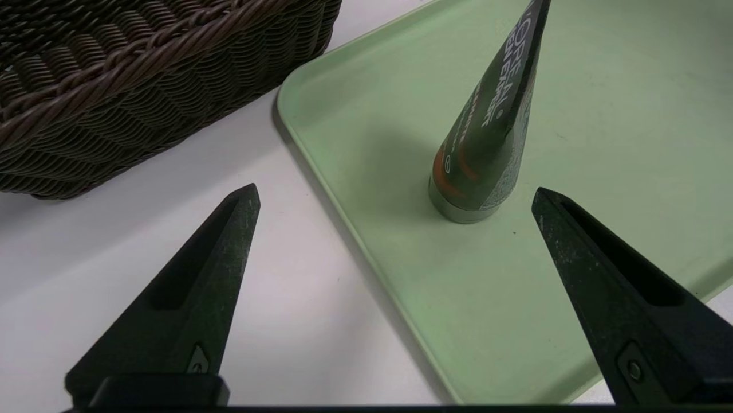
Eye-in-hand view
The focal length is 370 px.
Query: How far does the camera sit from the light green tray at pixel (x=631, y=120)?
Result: 25.6 centimetres.
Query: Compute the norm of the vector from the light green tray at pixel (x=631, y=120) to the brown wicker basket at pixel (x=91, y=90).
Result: 32.3 centimetres.
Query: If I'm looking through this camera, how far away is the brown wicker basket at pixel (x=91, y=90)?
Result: 16.5 centimetres.
